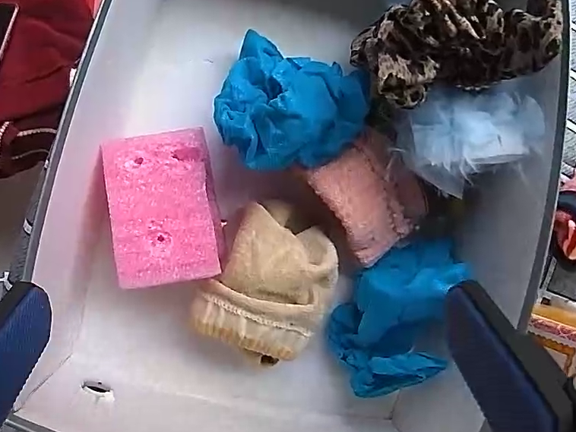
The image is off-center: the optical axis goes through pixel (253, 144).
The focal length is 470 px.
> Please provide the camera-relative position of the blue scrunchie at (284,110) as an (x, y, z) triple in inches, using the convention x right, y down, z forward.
(0.6, -0.7, 7.2)
